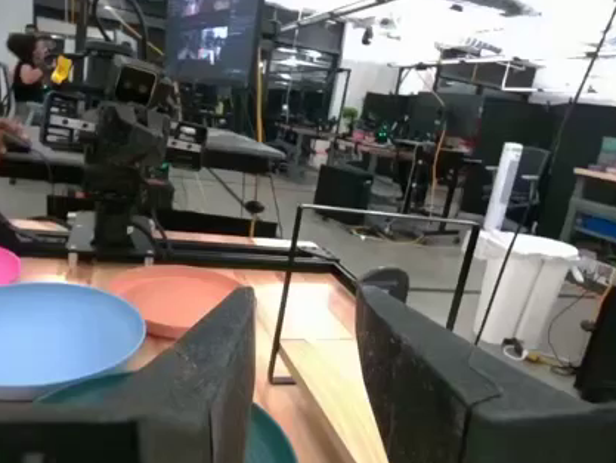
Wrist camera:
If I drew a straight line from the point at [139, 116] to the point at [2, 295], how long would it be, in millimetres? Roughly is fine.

The segment joining the point at [139, 116] and the point at [2, 295] has a length of 241 mm.

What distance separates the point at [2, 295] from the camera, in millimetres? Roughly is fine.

The photo places the point at [2, 295] at a depth of 479 mm.

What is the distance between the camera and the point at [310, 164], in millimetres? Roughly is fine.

As far as I can tell, the point at [310, 164] is 4784 mm from the camera.

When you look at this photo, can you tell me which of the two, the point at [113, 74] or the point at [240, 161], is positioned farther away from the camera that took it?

Comparing the point at [240, 161] and the point at [113, 74], the more distant object is the point at [240, 161].

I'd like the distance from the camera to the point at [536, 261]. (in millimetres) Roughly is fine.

Along the camera's viewing axis, the point at [536, 261] is 2394 mm out.

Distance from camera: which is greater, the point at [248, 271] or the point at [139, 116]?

In terms of distance to the camera, between the point at [248, 271] and the point at [139, 116] the larger belongs to the point at [248, 271].

